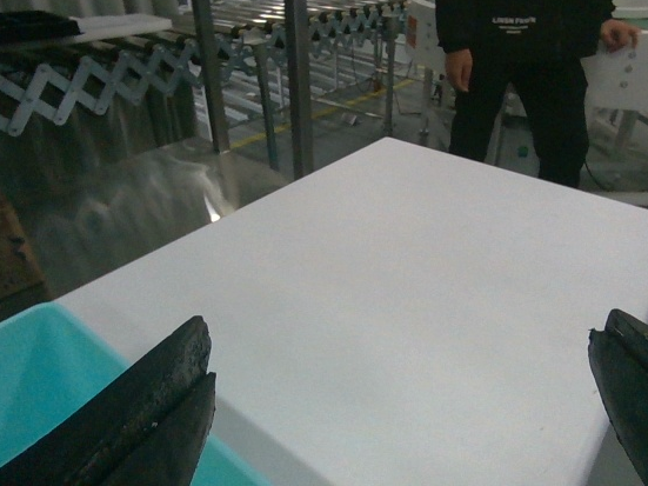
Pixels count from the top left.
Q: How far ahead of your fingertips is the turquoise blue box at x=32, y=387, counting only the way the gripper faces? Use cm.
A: 15.4
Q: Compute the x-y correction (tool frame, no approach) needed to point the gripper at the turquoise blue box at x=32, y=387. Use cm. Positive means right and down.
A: [-24.3, 20.4]
